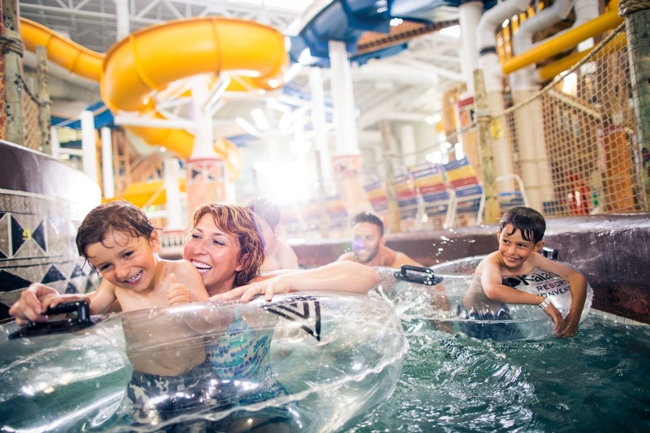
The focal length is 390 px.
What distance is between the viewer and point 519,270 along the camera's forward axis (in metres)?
2.42

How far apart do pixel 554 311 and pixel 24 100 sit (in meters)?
3.95

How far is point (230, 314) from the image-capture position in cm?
140

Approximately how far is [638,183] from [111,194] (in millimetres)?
10740

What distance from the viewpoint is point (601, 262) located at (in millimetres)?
2570

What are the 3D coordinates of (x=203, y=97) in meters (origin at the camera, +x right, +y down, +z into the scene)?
(-2.58, -2.53, 8.35)

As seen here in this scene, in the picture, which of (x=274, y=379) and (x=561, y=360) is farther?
(x=561, y=360)

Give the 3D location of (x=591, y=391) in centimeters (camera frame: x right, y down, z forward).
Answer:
(104, 68, 154)

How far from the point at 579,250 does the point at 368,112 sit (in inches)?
678

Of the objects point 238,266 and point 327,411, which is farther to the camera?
point 238,266

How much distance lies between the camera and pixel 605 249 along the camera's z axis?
8.25 ft

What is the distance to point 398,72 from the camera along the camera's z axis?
13.4 m

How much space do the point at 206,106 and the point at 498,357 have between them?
24.9ft

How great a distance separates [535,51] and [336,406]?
7.24m

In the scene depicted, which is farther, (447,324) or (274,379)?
(447,324)

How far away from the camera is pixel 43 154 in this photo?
8.24 ft

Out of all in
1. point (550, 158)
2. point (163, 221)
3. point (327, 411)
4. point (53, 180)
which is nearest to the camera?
point (327, 411)

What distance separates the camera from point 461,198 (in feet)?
17.9

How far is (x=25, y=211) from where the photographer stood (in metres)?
2.25

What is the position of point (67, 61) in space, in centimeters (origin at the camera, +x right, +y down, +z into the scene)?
(-516, -310, 787)

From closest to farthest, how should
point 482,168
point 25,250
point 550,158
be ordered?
point 25,250
point 482,168
point 550,158

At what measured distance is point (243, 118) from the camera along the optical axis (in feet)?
53.1

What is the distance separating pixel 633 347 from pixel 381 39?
9.58 metres
